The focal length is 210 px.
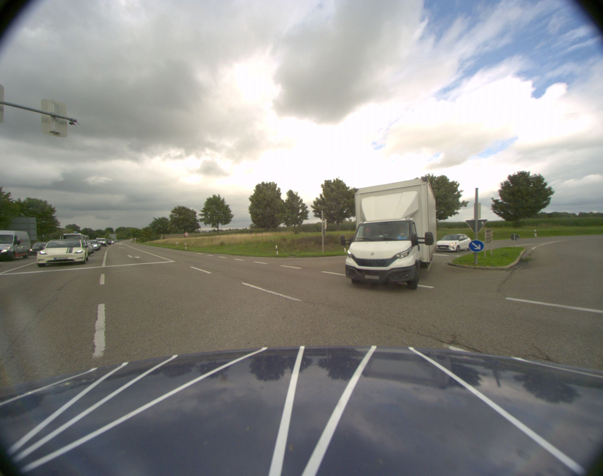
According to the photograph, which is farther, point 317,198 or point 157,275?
point 317,198

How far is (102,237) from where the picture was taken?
49756 mm

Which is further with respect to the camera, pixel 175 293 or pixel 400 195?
pixel 400 195

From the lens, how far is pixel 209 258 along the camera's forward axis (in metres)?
18.0

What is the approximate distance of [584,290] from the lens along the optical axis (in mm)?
6340

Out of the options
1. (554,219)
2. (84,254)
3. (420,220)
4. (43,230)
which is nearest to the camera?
(420,220)

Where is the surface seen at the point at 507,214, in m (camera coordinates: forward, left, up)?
(42.62, -41.34, 5.22)

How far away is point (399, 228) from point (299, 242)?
1510 cm

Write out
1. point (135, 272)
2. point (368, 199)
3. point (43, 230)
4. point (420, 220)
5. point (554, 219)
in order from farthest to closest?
point (554, 219) > point (43, 230) > point (135, 272) > point (368, 199) > point (420, 220)

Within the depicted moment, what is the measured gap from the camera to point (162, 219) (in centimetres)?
7611

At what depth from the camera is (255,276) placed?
9.40 metres

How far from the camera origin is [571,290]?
638 cm

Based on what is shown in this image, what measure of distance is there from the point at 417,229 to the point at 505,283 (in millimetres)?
3602

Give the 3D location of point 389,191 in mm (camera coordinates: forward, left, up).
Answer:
(8158, -3342, 1867)

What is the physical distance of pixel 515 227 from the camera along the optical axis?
40.9 metres

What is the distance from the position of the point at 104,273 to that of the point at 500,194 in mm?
61339

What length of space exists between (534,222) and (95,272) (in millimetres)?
75886

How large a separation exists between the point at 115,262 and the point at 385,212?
1870 centimetres

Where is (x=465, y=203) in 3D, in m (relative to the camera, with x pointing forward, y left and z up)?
(37.08, -28.49, 6.38)

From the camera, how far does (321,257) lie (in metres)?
17.5

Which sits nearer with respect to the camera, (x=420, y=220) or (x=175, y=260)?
(x=420, y=220)

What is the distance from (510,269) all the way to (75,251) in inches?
943

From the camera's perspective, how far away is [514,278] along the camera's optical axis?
322 inches
